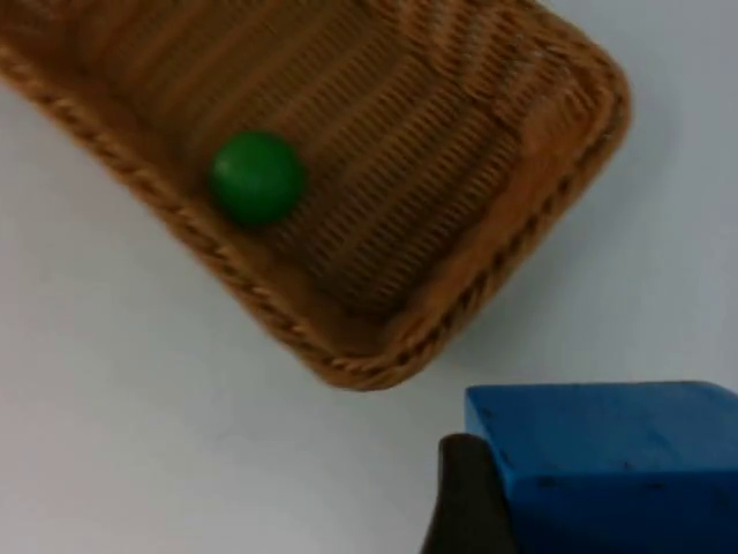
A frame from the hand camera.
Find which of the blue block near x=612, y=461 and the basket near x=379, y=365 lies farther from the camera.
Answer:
The basket.
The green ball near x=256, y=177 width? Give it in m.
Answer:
Something like 0.044 m.
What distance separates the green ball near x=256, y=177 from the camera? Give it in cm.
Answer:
Approximately 32.0 cm.
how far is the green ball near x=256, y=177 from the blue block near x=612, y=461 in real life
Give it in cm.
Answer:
roughly 23.9 cm
